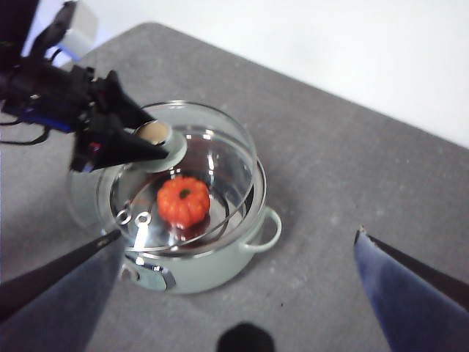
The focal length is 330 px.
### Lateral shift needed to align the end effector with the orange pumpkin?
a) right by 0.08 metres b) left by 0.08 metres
b)

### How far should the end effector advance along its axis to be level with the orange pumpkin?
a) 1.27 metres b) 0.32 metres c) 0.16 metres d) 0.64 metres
b)

